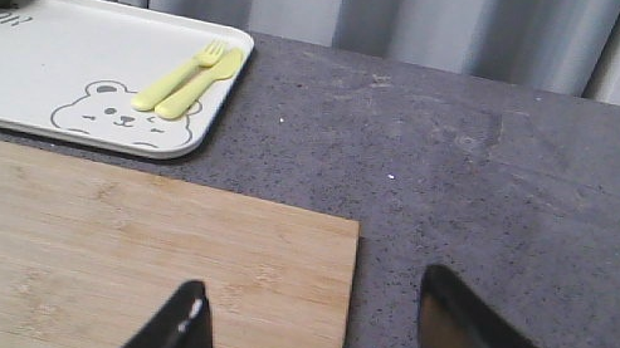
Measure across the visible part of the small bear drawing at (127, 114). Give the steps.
True size ≈ 10.3 cm
Opposite edges: (75, 101), (189, 130)
Apparent size = √((189 − 75)² + (130 − 101)²) = 118 px
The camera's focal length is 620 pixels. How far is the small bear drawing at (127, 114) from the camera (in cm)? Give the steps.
Depth = focal length × true size / apparent size = 620 × 10.3 / 118 = 54.1 cm
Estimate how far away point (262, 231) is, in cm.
41.3
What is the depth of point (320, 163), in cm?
52.3
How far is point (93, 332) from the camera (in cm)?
32.7
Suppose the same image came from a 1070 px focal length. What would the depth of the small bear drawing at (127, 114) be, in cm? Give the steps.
Depth = focal length × true size / apparent size = 1070 × 10.3 / 118 = 93.4 cm
